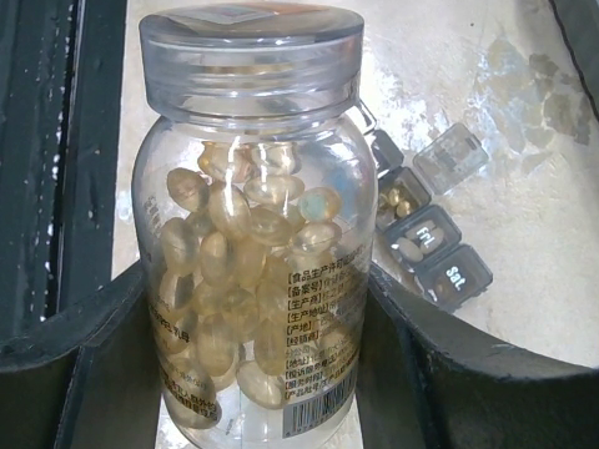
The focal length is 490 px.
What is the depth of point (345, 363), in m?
0.11
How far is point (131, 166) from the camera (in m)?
0.34
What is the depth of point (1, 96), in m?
0.35
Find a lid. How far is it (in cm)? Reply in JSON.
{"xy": [227, 64], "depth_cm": 7.2}
